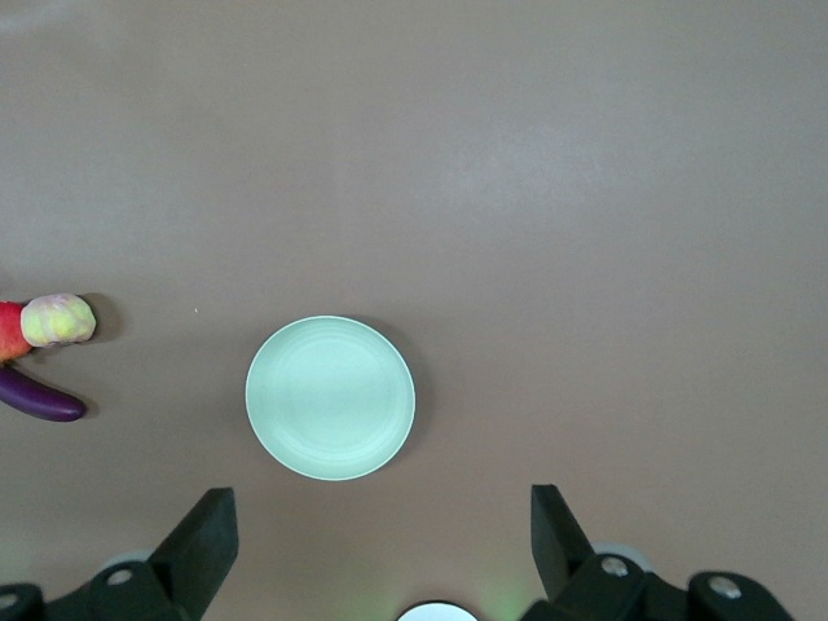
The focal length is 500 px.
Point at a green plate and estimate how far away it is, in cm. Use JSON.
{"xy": [329, 395], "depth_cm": 67.1}
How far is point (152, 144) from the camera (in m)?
0.641
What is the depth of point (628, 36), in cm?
59.3
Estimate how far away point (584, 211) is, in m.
0.627
